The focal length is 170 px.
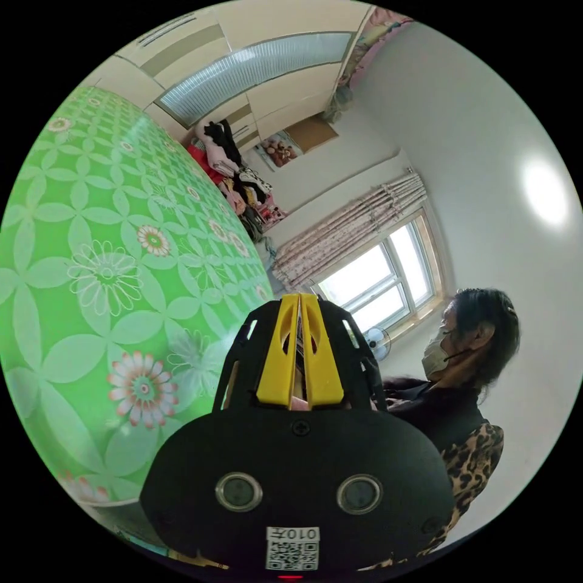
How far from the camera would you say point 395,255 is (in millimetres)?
2742

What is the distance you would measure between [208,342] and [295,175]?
2670mm

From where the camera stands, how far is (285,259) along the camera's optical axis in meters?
2.28

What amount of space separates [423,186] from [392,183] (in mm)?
702

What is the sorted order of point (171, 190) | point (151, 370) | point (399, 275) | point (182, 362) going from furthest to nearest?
point (399, 275) → point (171, 190) → point (182, 362) → point (151, 370)

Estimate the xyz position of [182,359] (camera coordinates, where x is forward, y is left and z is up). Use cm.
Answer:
(16.3, 12.7, -7.0)

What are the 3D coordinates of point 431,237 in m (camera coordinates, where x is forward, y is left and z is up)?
(2.447, -2.579, 1.120)

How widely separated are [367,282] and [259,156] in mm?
2860

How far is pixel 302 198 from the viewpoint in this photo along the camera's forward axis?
2252 millimetres

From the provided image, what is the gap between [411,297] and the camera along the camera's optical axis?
315.1 centimetres

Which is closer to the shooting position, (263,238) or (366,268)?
(263,238)

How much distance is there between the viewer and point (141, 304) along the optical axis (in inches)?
5.69

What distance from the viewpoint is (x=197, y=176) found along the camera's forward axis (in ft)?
1.88

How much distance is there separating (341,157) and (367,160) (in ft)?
1.39

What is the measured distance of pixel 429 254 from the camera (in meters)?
2.65

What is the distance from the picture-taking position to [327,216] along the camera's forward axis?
2257mm

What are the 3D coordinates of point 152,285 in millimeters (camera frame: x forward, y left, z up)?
(171, 177, 15)

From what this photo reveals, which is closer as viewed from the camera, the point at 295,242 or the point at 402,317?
the point at 295,242

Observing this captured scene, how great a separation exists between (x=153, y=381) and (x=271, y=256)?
218.7 cm

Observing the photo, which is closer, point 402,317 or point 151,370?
point 151,370

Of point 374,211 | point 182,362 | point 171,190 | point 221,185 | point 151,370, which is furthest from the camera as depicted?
point 374,211

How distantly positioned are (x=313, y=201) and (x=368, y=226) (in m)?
0.87

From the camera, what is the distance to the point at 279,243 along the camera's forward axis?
2385mm
